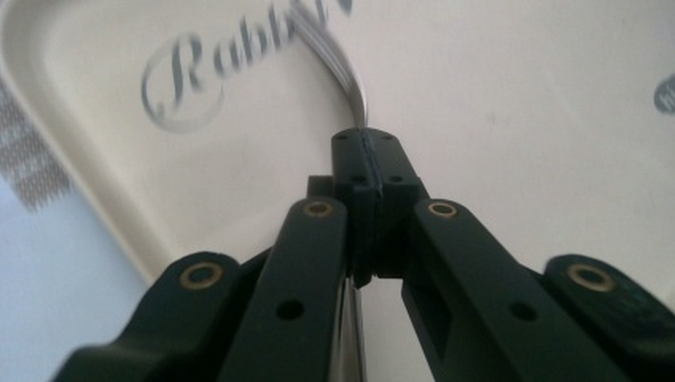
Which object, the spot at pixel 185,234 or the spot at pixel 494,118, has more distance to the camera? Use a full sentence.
Given the spot at pixel 185,234 and the spot at pixel 494,118, the farther one from the lens is the spot at pixel 494,118.
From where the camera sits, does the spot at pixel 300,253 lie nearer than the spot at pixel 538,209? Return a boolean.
true
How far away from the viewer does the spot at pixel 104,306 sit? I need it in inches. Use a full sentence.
Relative to the camera, the spot at pixel 104,306 sits at a depth of 4.6in.
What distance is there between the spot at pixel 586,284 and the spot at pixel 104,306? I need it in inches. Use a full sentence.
Measured in 3D, the distance from the spot at pixel 586,284 to the spot at pixel 104,306 is 5.4in.
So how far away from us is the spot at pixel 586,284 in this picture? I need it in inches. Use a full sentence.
The depth of the spot at pixel 586,284 is 2.4in.
